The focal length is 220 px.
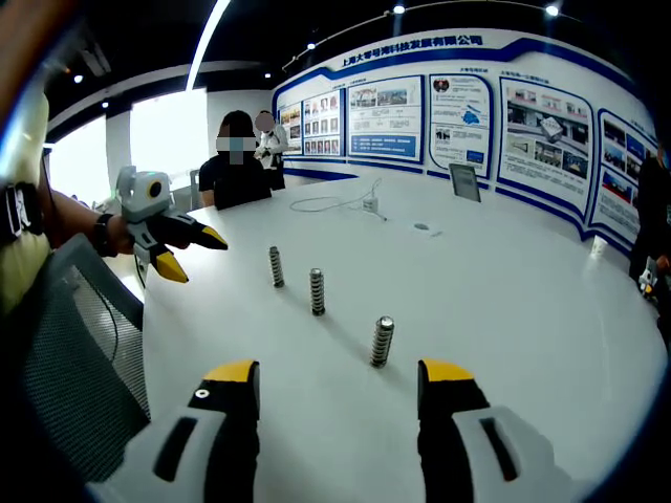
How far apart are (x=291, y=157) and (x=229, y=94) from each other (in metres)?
2.067

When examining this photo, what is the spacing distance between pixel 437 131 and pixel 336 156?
5.346 ft

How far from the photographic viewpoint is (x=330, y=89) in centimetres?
258.3

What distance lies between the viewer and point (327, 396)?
162 millimetres

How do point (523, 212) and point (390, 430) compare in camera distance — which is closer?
point (390, 430)

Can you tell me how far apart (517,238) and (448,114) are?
183.4 cm

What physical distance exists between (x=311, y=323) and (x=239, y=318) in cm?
9.1

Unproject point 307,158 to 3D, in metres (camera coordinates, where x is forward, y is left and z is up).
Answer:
(3.569, 0.556, 1.753)

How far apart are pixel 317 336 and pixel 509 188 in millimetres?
2094

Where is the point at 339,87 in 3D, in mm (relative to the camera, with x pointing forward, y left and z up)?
(2458, 5, 2441)

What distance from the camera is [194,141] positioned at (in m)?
3.128

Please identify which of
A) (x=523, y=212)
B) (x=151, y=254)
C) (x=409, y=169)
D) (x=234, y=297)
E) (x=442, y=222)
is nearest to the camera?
(x=151, y=254)

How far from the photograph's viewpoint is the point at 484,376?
0.162 meters

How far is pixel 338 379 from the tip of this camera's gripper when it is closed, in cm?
7.1

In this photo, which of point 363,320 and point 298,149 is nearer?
point 363,320

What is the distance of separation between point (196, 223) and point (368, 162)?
2704 millimetres

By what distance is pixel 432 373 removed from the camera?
0.082 m

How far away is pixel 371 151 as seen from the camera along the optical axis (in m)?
2.523

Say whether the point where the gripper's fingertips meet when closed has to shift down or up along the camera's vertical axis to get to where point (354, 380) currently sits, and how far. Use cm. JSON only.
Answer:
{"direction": "down", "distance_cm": 4.8}

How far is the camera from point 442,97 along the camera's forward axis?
1.563m

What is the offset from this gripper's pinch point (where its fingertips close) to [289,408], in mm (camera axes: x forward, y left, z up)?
(25, 45, -62)

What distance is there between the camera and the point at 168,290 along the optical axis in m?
0.283

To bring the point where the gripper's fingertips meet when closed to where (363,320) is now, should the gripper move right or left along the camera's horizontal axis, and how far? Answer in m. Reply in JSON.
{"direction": "right", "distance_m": 0.023}

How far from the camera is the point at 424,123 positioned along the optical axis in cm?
185.7

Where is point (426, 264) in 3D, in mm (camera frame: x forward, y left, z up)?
(359, -148, -10)

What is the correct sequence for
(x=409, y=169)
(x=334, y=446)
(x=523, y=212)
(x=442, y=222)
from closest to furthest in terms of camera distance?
(x=334, y=446), (x=442, y=222), (x=523, y=212), (x=409, y=169)

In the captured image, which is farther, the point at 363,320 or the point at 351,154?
the point at 351,154
